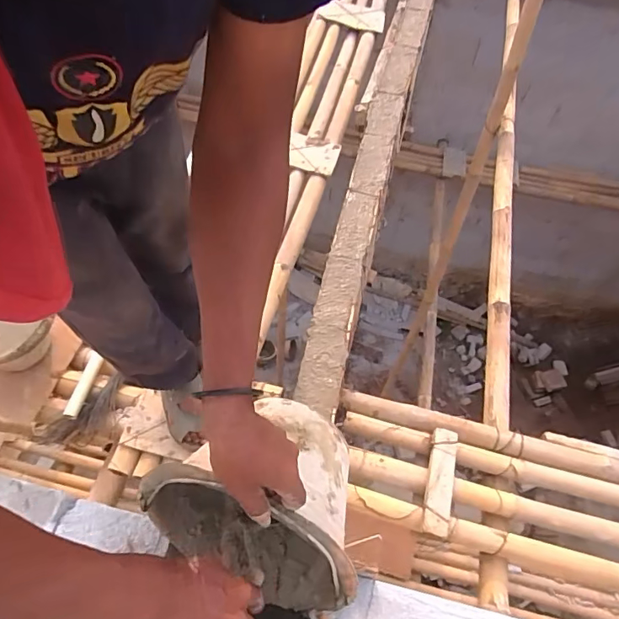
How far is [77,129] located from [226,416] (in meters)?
0.23

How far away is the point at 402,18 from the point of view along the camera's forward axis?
2.16 m

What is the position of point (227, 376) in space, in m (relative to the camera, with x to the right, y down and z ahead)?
(-0.066, 0.055, 0.386)

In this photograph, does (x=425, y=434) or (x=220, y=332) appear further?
(x=425, y=434)

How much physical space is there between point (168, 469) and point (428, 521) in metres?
0.82

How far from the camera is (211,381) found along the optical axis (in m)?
0.39

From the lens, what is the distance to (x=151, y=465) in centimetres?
110.9

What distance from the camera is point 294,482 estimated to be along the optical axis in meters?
0.42

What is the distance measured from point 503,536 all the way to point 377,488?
312mm

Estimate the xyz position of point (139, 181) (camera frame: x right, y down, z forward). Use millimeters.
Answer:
(-232, -174, 654)

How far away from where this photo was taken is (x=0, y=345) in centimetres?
116.5

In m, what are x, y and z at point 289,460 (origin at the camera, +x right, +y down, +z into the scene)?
(-0.018, 0.134, 0.422)

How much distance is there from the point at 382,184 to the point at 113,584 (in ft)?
4.72

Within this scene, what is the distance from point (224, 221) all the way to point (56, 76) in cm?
14.4

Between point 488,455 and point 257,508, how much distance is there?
99.3cm

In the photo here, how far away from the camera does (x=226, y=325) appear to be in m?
0.39

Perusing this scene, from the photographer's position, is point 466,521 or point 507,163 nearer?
point 466,521

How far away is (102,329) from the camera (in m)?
0.75

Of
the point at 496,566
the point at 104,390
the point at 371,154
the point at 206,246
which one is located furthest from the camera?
the point at 371,154

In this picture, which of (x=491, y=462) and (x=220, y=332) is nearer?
(x=220, y=332)

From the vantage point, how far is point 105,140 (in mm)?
342

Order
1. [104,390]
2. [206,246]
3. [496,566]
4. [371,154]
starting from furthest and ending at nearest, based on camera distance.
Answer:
[371,154], [104,390], [496,566], [206,246]

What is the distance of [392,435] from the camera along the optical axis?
1.27m
